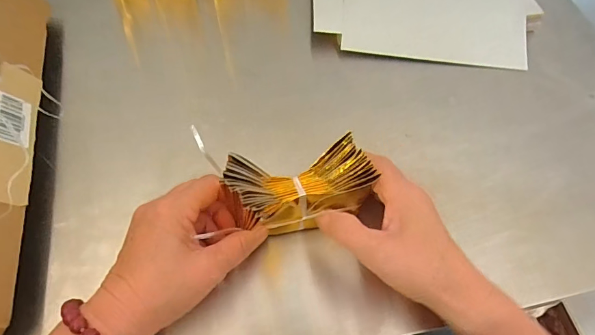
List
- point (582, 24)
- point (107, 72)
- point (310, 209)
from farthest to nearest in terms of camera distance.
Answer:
1. point (582, 24)
2. point (107, 72)
3. point (310, 209)

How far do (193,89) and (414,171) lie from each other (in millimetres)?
248

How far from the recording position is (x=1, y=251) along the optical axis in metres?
0.301

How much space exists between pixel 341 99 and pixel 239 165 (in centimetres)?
17.3

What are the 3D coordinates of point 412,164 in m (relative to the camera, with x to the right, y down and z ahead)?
(0.113, -0.003, 0.400)

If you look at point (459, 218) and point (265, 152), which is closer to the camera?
point (459, 218)

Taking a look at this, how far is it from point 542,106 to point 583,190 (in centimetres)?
10.0

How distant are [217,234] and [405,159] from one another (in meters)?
0.199

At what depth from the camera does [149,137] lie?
1.313ft

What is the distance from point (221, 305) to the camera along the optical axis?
37.1 cm

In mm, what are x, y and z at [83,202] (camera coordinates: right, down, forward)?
(-188, 30, 357)

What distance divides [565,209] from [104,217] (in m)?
0.420

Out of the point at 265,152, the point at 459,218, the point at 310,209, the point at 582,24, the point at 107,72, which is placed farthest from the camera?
the point at 582,24

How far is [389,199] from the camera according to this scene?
301 millimetres

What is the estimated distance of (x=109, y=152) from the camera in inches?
15.17

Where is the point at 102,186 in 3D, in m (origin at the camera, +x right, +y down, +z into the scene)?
(-0.176, 0.018, 0.366)

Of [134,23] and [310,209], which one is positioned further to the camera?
[134,23]

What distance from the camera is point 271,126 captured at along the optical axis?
42.4cm

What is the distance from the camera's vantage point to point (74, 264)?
32.8cm

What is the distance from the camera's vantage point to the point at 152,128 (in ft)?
1.333

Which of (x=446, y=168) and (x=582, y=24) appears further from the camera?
(x=582, y=24)

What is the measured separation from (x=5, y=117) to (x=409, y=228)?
1.133 ft

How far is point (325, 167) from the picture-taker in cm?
32.3
